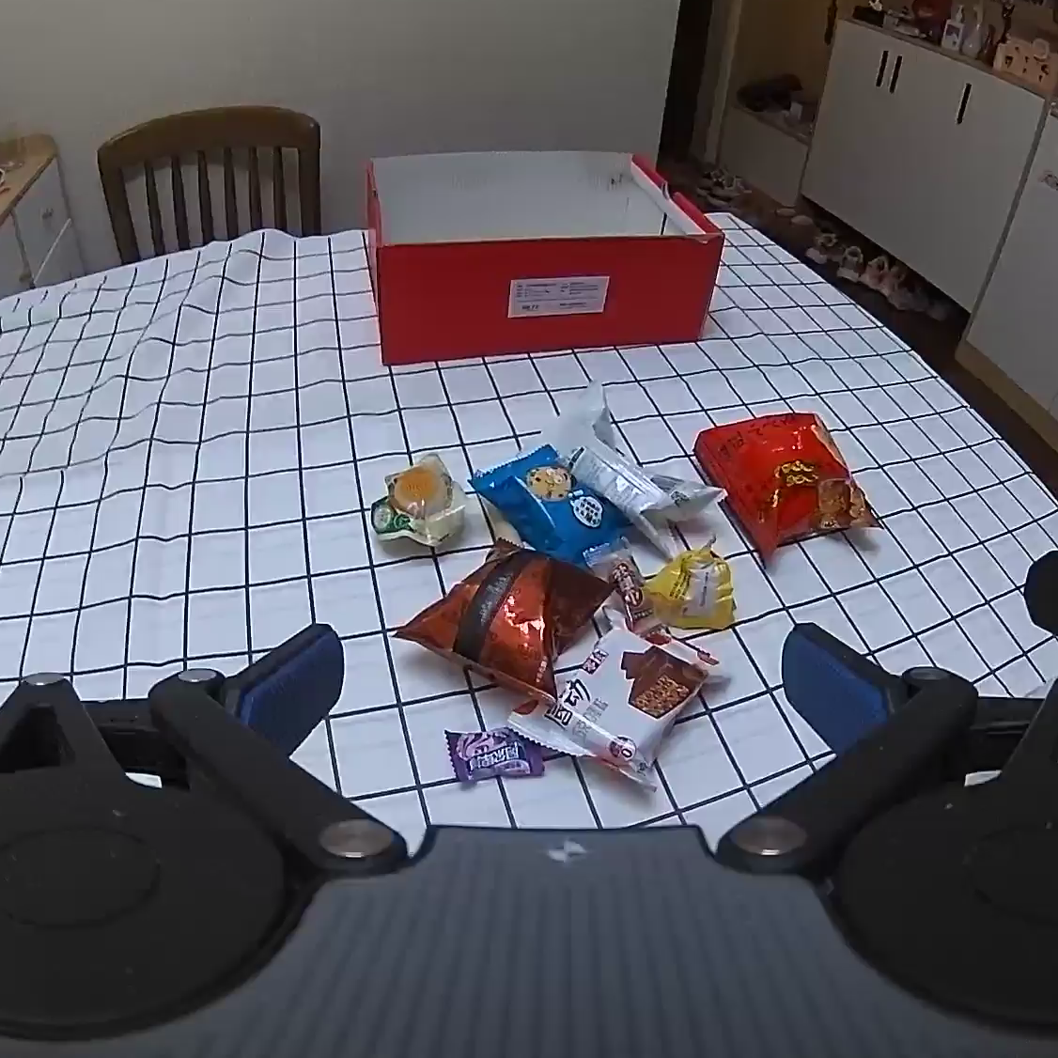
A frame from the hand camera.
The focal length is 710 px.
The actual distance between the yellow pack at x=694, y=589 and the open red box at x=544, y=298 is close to twenty-seven centimetres.
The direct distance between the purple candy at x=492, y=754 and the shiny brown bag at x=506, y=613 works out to seven centimetres.
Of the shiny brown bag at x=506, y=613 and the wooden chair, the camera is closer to the shiny brown bag.
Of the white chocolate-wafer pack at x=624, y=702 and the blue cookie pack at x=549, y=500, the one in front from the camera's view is the white chocolate-wafer pack.
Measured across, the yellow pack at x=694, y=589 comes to five centimetres.
